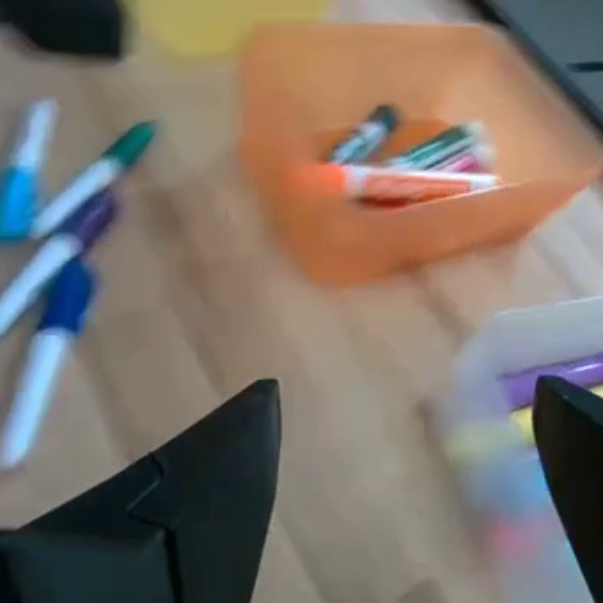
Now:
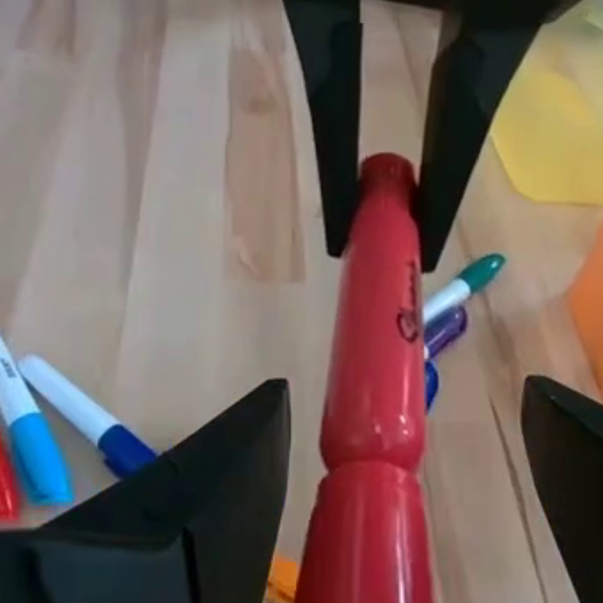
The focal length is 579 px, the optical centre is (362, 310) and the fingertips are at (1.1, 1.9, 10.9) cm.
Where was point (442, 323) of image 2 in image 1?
[86, 211]
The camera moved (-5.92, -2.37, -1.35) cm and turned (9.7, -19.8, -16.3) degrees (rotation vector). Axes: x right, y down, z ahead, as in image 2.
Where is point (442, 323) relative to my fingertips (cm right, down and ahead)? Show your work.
Same point in image 1: (86, 211)
Lens distortion: small
With the camera's turn undone = (86, 211) rotated by (-9.7, 19.8, 16.3) degrees = (326, 275)
Shift in x = 326 - 442 = -116 px
Pixels from centre = 326 - 362 = -36 px
Depth = (focal length * move right - pixels from centre * move ahead) / shift = (579 * (-5.92) - (-36) * (-1.35)) / (-116) = (-3427.68 - 48.6) / (-116) = -3476.28 / (-116) = 30.0 cm
Right of the camera = (x - centre x) * depth / focal length = (442 - 362) * 30.0 / 579 = 4.1 cm
Down from the camera = (y - centre y) * depth / focal length = (323 - 310) * 30.0 / 579 = 0.7 cm
From the fingertips = (right, down, depth) - fingertips = (4.1, 0.7, 30.0) - (1.1, 1.9, 10.9) = (3.0, -1.2, 19.1) cm
If I closed now, would that point be between the fingertips? no
